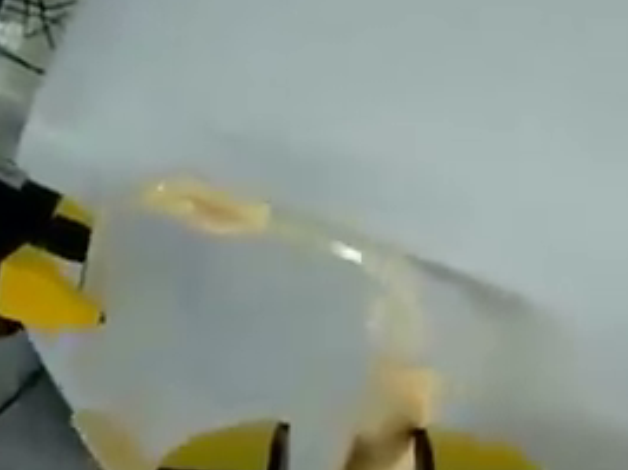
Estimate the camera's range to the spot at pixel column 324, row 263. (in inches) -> 8.9 inches
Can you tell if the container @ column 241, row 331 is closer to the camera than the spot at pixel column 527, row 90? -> no
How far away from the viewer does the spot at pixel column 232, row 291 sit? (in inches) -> 10.4 inches
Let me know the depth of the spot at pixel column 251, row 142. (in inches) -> 11.0 inches
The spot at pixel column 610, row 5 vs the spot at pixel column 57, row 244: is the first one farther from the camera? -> no
